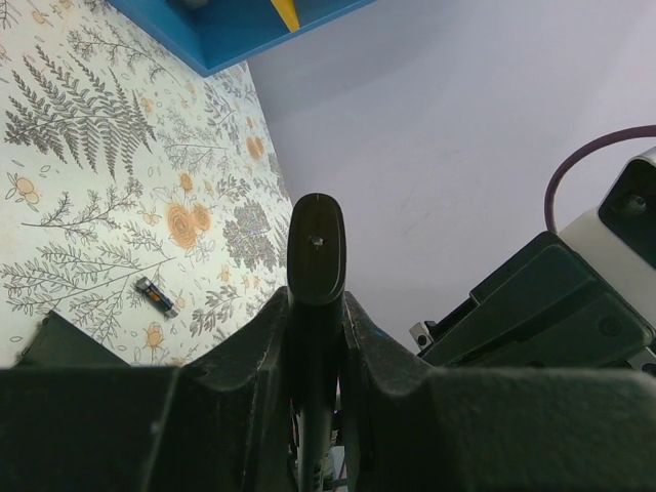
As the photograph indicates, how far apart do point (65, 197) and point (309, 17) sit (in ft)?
1.19

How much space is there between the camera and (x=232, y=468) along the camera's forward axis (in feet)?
0.18

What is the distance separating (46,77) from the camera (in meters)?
0.28

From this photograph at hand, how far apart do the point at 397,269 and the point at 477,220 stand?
0.547 feet

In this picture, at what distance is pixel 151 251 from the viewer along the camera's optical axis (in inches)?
12.94

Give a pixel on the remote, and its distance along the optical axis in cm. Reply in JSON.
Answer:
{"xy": [156, 296], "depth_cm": 30.8}

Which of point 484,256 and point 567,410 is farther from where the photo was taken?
point 484,256

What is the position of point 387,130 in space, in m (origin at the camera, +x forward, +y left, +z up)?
(0.732, -0.124, 0.217)

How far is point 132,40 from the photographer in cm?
38.9

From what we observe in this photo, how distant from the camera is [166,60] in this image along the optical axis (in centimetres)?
44.3

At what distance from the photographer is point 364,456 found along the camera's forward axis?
0.07 metres

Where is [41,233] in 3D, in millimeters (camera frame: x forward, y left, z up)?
(238, 166, 10)

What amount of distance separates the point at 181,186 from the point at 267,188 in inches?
9.60

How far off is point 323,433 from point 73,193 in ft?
0.79

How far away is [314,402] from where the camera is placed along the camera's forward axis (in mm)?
111

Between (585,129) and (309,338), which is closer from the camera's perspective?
(309,338)

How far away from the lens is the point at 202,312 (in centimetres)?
37.4

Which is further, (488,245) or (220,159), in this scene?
(488,245)
